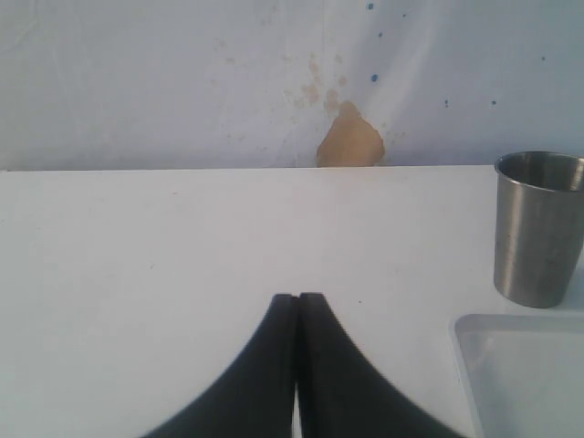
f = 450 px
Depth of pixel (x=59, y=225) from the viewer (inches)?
Approximately 23.3 in.
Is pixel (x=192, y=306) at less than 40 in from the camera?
Yes.
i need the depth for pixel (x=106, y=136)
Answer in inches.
Approximately 30.0 in.
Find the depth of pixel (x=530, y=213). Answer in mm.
Approximately 367 mm.
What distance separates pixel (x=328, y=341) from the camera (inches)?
Approximately 3.5 in.
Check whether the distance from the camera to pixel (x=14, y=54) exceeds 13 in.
Yes.
